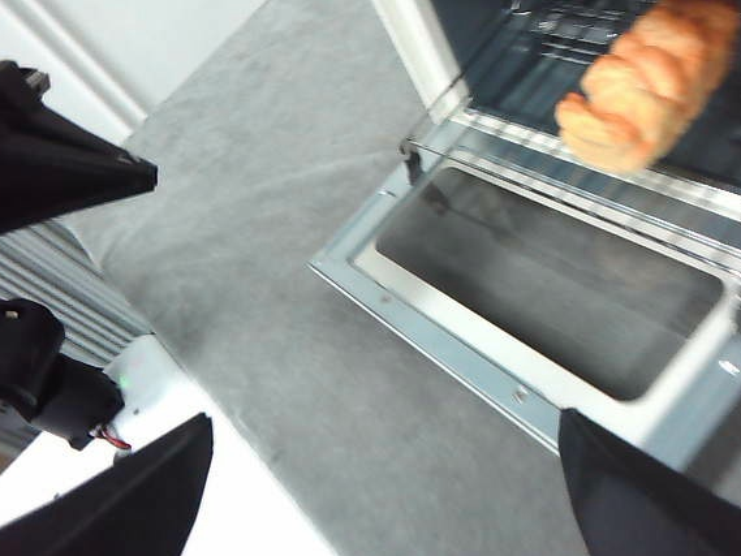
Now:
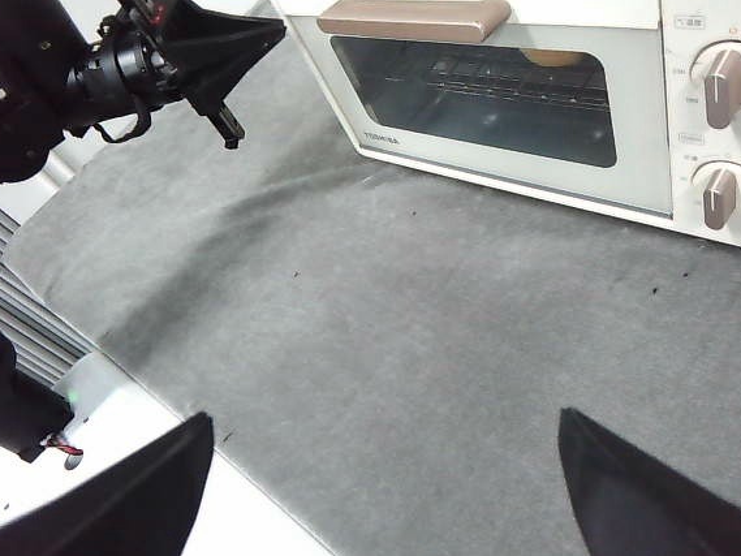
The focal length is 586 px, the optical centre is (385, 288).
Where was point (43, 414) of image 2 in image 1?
[92, 403]
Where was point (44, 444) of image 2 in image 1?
[94, 434]
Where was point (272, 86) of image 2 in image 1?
[346, 38]
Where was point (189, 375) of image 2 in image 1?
[241, 377]
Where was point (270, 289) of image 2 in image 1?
[331, 287]
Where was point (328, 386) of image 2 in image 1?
[389, 415]
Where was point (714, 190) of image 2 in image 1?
out of view
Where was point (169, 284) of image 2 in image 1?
[226, 267]
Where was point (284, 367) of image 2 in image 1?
[342, 384]
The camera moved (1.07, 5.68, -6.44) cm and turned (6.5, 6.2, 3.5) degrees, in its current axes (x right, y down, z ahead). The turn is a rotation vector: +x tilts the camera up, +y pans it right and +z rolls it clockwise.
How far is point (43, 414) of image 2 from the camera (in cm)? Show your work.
Match in image 1: (92, 403)
Lens distortion: small
With the camera's turn undone = (92, 403) rotated by (-6.5, -6.2, -3.5) degrees = (7, 506)
Disparity in y = 506 - 414 = 92 px
Pixels from centre = 506 - 288 = 218 px
Depth = (focal length * move down - pixels from centre * move ahead) / disparity = (586 * 5.68 - 218 * (-6.44)) / 92 = (3328.48 - (-1403.92)) / 92 = 4732.4 / 92 = 51.4 cm
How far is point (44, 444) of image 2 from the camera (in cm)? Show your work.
Match in image 1: (94, 434)
Lens distortion: small
With the camera's turn undone = (94, 434) rotated by (-6.5, -6.2, -3.5) degrees = (9, 541)
Disparity in y = 541 - 444 = 97 px
Pixels from centre = 541 - 288 = 253 px
Depth = (focal length * move down - pixels from centre * move ahead) / disparity = (586 * 5.68 - 253 * (-6.44)) / 97 = (3328.48 - (-1629.32)) / 97 = 4957.8 / 97 = 51.1 cm
